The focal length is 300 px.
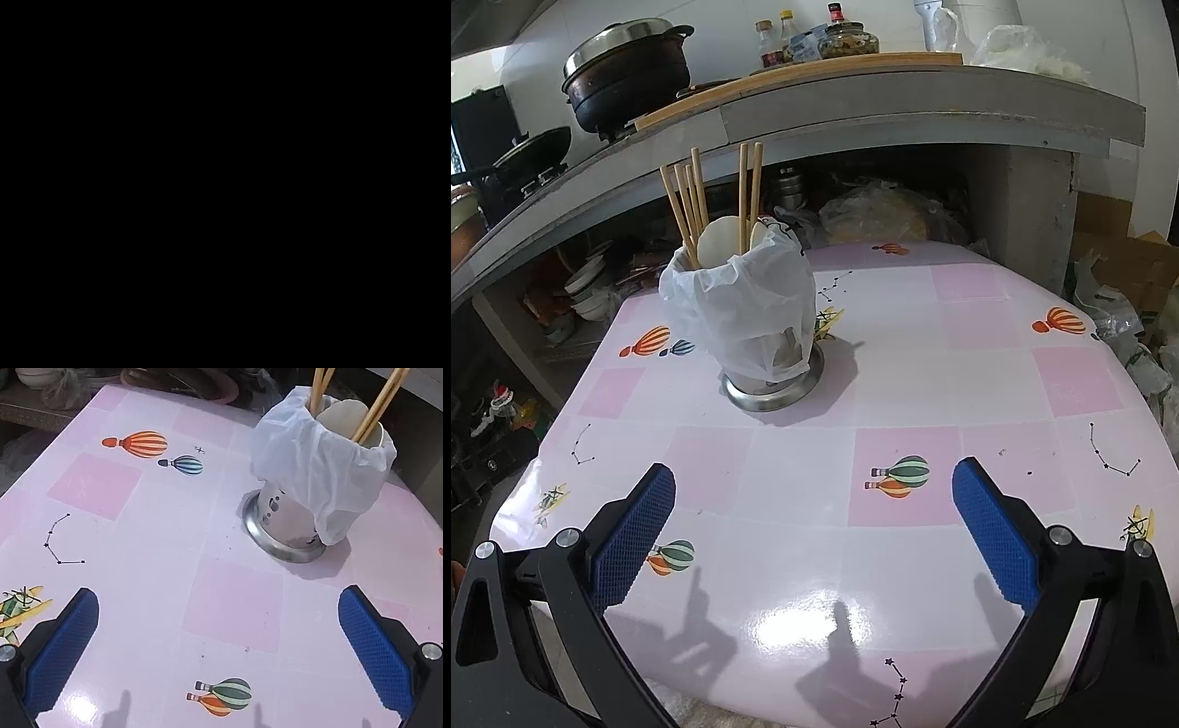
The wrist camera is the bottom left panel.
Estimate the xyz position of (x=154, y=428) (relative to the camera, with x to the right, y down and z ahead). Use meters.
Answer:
(-0.104, -0.182, 0.431)

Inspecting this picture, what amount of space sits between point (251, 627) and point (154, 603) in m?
0.097

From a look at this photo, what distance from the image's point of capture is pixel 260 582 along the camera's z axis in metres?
0.326

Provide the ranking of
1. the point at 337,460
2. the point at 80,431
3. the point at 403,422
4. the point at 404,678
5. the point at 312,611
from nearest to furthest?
the point at 404,678 < the point at 337,460 < the point at 312,611 < the point at 80,431 < the point at 403,422

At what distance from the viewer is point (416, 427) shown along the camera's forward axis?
59.4cm

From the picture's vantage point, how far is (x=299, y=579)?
34.1 centimetres

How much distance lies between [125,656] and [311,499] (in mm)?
218

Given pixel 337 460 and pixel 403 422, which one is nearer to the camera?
pixel 337 460

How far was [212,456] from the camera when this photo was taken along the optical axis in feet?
1.415

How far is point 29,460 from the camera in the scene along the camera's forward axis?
865mm

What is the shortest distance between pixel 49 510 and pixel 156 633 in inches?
7.34

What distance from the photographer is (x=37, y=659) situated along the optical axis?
0.070 meters

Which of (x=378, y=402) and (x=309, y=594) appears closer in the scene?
(x=378, y=402)

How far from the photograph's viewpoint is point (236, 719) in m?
0.232

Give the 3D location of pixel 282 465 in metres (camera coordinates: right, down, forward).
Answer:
(0.057, -0.076, 0.268)

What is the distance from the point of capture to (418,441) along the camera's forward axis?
1.909 feet

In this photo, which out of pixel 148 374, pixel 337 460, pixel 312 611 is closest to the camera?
pixel 337 460

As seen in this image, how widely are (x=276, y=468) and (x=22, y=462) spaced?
0.973m

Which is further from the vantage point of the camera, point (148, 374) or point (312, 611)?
point (148, 374)

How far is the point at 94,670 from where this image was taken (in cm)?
22.5

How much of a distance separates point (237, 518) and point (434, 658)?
1.044 feet

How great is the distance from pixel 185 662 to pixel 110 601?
8.9 centimetres

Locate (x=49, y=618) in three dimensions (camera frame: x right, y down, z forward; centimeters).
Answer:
(-15.4, 6.8, 23.7)
